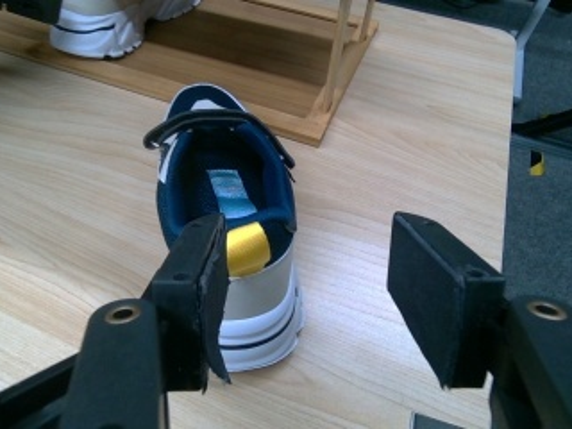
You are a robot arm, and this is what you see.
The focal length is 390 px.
Q1. Given 20 inches, is the spot at column 134, row 210 nearer the camera than that?
A1. yep

Q2. How much distance separates the camera from the spot at column 317, row 24? Measure in inches.
A2. It's 18.2 inches away.

Q3. The spot at column 551, row 134 from the spot at column 317, row 24, distance? Measure in inches.
A3. Estimated: 47.0 inches.

Q4. closest to cam between the spot at column 551, row 134 and the spot at column 306, row 70?
A4. The spot at column 306, row 70, I think.

Q5. Compared with the spot at column 81, row 152, is the spot at column 13, row 56 closer to the camera?
A5. nope

